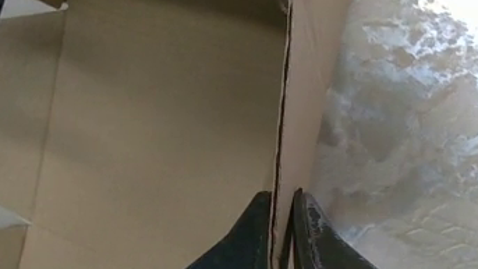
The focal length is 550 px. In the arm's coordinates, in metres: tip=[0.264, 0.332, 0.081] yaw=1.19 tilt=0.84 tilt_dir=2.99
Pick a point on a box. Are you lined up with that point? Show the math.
Box: at (131, 114)
Where the gripper would land, going straight down: (329, 173)
Gap right in the picture ≈ -0.082 m
Gap up in the picture ≈ 0.023 m
Picture right, in the arm's axes = (cos(yaw), sin(yaw)) = (cos(1.19), sin(1.19)) = (0.372, 0.928)
Picture up, in the arm's axes = (-sin(yaw), cos(yaw)) = (-0.928, 0.372)
Move = gap right · picture right + gap up · picture up = -0.082 · (0.372, 0.928) + 0.023 · (-0.928, 0.372) = (-0.052, -0.068) m
New position = tip + move = (0.264, 0.332) + (-0.052, -0.068) = (0.212, 0.264) m
Length of the move = √((-0.052)² + (-0.068)²) = 0.086 m
Lined up (within 0.02 m)? 0.086 ≥ 0.02, so no
